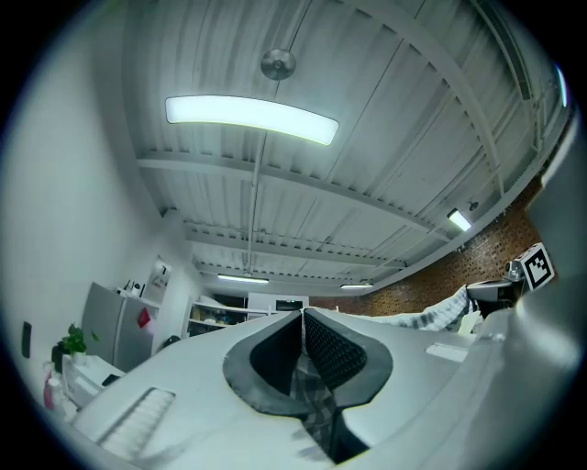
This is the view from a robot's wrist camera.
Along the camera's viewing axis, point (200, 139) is 1.01 m out.
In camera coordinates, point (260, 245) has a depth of 2.43 m.
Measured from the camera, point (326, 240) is 2.46 m away.
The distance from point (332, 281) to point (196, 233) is 3.81 m.
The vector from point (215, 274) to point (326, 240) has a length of 3.14 m.
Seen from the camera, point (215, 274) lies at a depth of 3.50 m.
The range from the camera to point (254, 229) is 2.17 m.
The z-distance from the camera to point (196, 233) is 2.16 m.
